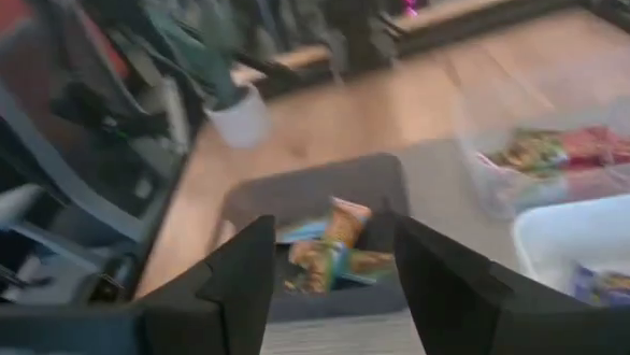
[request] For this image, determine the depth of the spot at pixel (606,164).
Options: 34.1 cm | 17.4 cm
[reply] 34.1 cm
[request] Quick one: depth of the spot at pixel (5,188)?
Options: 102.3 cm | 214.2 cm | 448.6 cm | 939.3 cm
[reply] 102.3 cm
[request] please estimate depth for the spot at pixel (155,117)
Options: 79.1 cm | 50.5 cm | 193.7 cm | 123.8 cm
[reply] 79.1 cm
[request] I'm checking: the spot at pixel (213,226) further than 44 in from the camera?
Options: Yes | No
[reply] No
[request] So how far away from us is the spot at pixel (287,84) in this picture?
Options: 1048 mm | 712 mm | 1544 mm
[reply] 712 mm
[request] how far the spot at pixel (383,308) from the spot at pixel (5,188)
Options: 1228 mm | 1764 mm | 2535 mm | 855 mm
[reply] 1228 mm
